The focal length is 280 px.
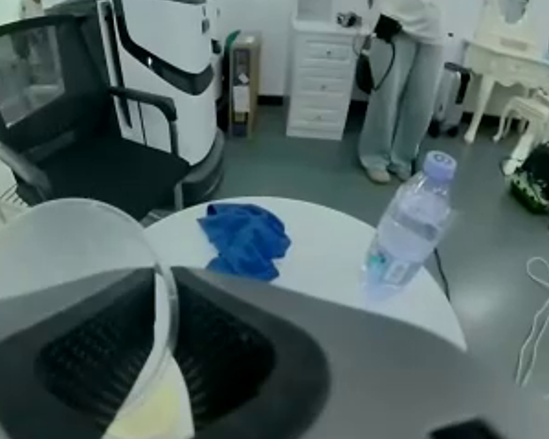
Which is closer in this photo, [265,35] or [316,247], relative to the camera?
[316,247]

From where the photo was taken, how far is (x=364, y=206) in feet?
5.13

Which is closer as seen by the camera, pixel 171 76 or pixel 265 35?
pixel 171 76

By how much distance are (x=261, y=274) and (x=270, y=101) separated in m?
2.21

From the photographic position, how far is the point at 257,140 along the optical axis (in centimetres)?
188.3

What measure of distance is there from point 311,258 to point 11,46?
1.03 metres

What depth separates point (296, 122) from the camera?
1.89 metres

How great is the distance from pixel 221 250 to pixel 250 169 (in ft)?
4.24

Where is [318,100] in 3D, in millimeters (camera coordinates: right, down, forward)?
(322, -749, 1772)

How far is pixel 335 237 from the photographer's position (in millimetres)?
469

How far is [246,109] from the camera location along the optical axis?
1706 mm

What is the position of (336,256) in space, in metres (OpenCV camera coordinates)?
(0.092, 0.055, 0.445)

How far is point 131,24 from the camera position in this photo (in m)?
0.73

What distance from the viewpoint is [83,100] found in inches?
30.55

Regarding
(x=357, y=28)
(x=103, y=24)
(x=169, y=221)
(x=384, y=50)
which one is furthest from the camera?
(x=357, y=28)

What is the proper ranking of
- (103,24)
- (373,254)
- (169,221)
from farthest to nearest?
1. (103,24)
2. (169,221)
3. (373,254)

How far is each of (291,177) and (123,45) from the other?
1.15 m

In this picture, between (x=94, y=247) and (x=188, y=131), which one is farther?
(x=188, y=131)

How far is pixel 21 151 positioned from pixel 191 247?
73.1cm

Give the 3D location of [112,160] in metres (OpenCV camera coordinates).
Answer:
(-0.563, -0.188, 0.854)

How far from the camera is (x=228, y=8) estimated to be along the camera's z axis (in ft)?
5.66

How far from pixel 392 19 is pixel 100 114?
4.457ft

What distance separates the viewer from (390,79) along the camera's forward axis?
1326 millimetres
